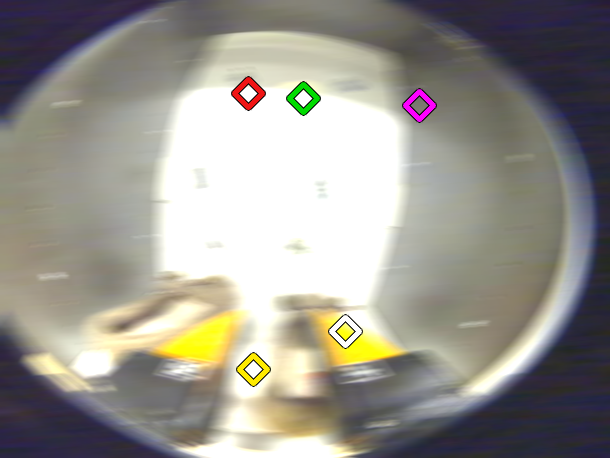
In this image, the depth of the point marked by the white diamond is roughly 11.4 cm.
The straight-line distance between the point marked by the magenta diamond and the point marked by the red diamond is 25.5 cm.
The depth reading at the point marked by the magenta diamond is 21.4 cm.
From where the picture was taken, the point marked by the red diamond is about 24.6 cm away.
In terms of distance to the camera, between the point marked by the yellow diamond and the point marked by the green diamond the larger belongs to the point marked by the green diamond.
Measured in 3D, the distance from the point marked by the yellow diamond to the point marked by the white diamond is 13.1 cm.
